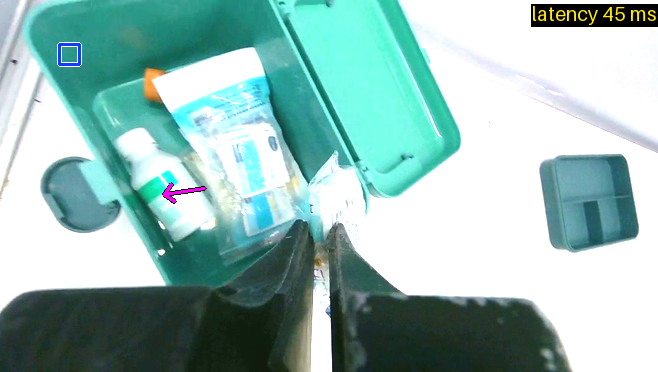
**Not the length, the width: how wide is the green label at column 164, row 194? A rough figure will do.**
2 in

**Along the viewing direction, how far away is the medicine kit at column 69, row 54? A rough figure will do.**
9 in

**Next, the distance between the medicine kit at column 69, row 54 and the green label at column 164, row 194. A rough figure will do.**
5 in

